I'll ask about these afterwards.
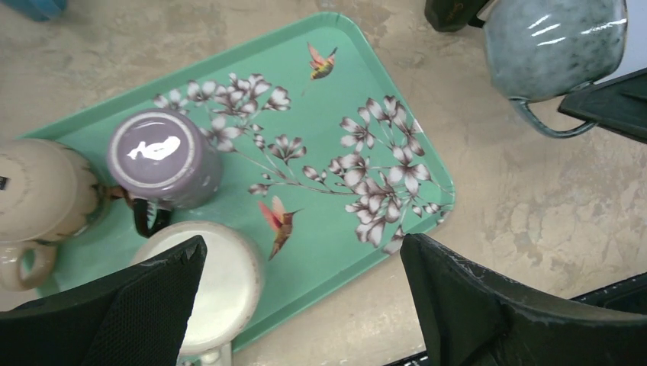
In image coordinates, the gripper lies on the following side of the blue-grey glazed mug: left.
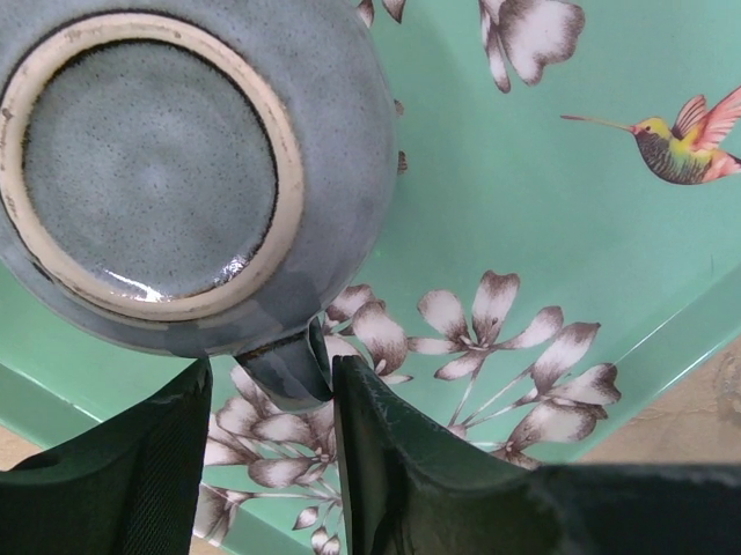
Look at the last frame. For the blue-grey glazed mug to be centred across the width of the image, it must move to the right.
